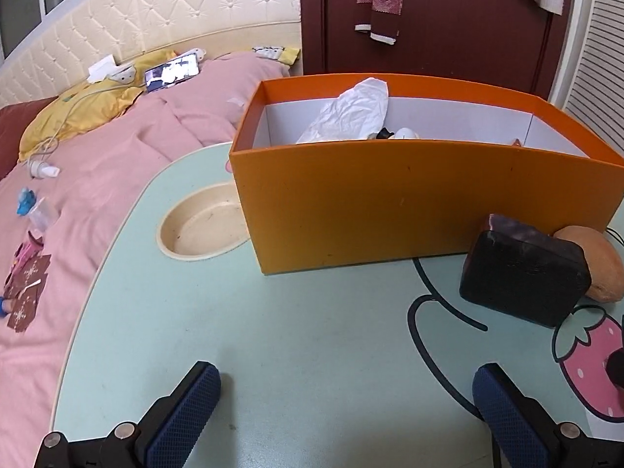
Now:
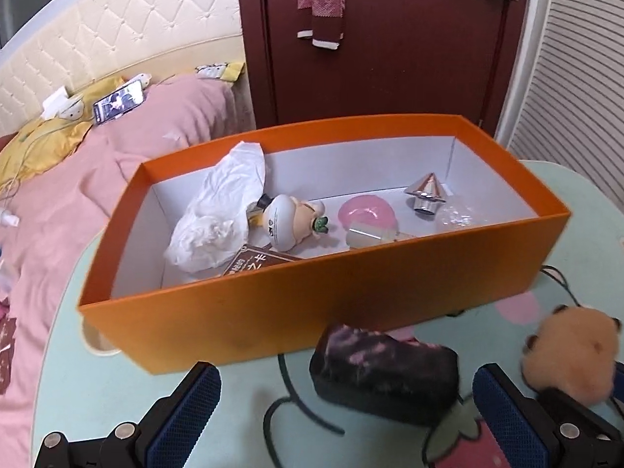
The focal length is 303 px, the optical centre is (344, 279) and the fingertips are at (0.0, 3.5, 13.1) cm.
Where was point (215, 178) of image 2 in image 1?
[339, 105]
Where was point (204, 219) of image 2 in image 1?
[328, 138]
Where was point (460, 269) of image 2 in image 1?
[566, 193]
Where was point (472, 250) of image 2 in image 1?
[576, 176]
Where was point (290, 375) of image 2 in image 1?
[428, 275]
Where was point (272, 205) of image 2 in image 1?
[396, 135]
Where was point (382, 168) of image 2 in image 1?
[475, 129]
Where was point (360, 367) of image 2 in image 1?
[524, 243]
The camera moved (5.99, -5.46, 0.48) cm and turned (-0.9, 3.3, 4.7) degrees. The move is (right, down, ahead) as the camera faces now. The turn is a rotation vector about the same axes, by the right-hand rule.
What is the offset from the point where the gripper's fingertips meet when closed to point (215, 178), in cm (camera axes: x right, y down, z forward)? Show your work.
Match in image 1: (339, 105)
Lens distortion: too large to triangulate
Depth ≈ 17.8 cm
Right of the camera ≈ -8.4 cm
Down from the camera ≈ -6.7 cm
From the fingertips = (right, down, depth) - fingertips = (-8.4, -6.7, 17.8) - (0.0, 3.5, 13.1) = (-8.4, -10.2, 4.7) cm
Is that point where the fingertips would close? no
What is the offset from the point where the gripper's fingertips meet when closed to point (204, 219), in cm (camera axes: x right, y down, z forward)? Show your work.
Match in image 1: (328, 138)
Lens distortion: too large to triangulate
Depth ≈ 17.4 cm
Right of the camera ≈ -8.8 cm
Down from the camera ≈ -3.8 cm
From the fingertips = (right, down, depth) - fingertips = (-8.8, -3.8, 17.4) - (0.0, 3.5, 13.1) = (-8.8, -7.3, 4.3) cm
Is that point where the fingertips would close? no
